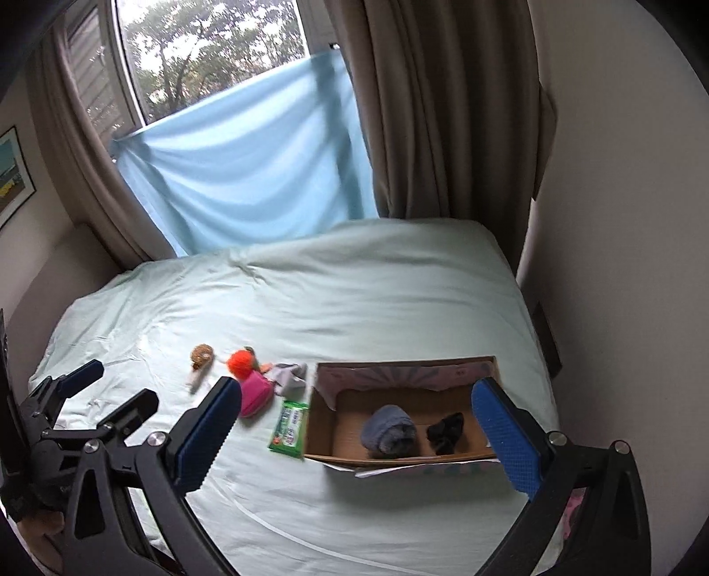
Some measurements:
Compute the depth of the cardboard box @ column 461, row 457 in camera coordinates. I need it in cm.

32.2 cm

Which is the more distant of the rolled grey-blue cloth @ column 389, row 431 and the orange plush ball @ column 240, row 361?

the orange plush ball

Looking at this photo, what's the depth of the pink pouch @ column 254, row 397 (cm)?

53.1 cm

